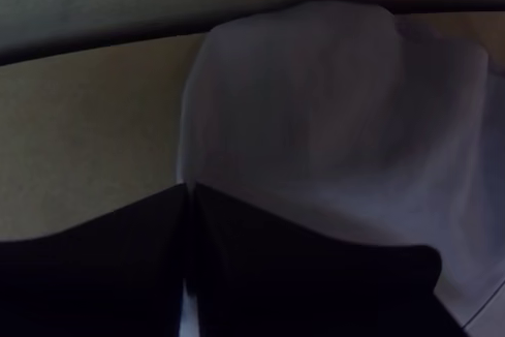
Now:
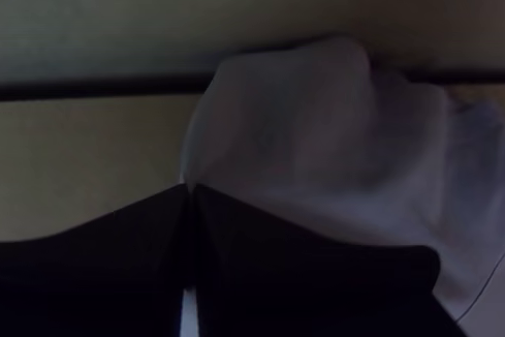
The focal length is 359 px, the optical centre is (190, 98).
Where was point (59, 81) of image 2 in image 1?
out of view
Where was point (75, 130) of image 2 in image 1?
out of view
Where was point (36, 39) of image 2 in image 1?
out of view
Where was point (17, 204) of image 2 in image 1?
out of view
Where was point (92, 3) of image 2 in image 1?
out of view
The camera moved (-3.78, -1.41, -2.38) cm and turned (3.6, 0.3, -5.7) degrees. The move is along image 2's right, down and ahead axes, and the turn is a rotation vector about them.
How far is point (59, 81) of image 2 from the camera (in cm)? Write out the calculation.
In image 1: out of view, so can't triangulate
Depth by eye: about 19.0 cm
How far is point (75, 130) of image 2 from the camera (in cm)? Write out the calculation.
In image 1: out of view, so can't triangulate
Depth by eye: about 17.1 cm
